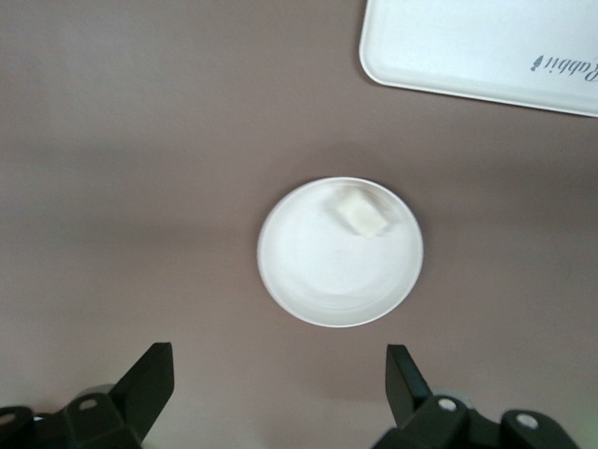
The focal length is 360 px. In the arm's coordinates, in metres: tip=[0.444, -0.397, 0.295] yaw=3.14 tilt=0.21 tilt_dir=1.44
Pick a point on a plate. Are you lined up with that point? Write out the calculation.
Plate: pixel (341, 243)
Going straight down, the gripper lands at: (298, 210)
Gap right in the picture ≈ 0.052 m
Gap up in the picture ≈ -0.046 m
Picture right, in the arm's axes = (cos(yaw), sin(yaw)) = (cos(3.14), sin(3.14)) = (-1.000, 0.002)
Picture up, in the arm's axes = (-sin(yaw), cos(yaw)) = (-0.002, -1.000)
Move = gap right * picture right + gap up * picture up = 0.052 * (-1.000, 0.002) + (-0.046) * (-0.002, -1.000) = (-0.052, 0.046) m
New position = tip + move = (0.444, -0.397) + (-0.052, 0.046) = (0.392, -0.351) m
Distance to move = sqrt((-0.052)^2 + 0.046^2) = 0.069 m
Lined up (within 0.02 m)? 0.069 >= 0.02, so no
